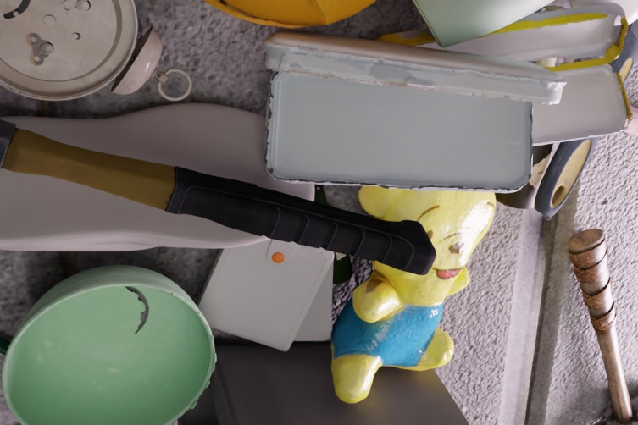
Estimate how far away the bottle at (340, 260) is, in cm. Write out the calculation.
Endpoints: (323, 187), (344, 282)
Real size ≈ 8.5 cm
Size in the image = √((344 - 323)² + (282 - 187)²) = 97 px
Focal length ≈ 780 px
Distance = focal length · real size / size in the image = 780 · 8.5 / 97 = 68.4 cm
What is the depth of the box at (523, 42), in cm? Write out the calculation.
Endpoints: (380, 41), (616, 5)
Real size ≈ 19.5 cm
Size in the image = √((616 - 380)² + (41 - 5)²) = 239 px
Distance = focal length · real size / size in the image = 780 · 19.5 / 239 = 63.6 cm
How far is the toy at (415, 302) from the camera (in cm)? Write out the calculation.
Endpoints: (396, 189), (355, 404)
Real size ≈ 19.3 cm
Size in the image = √((396 - 355)² + (404 - 189)²) = 219 px
Distance = focal length · real size / size in the image = 780 · 19.3 / 219 = 68.7 cm
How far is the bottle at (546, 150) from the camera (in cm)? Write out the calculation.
Endpoints: (560, 8), (510, 207)
Real size ≈ 18.3 cm
Size in the image = √((560 - 510)² + (207 - 8)²) = 205 px
Distance = focal length · real size / size in the image = 780 · 18.3 / 205 = 69.6 cm
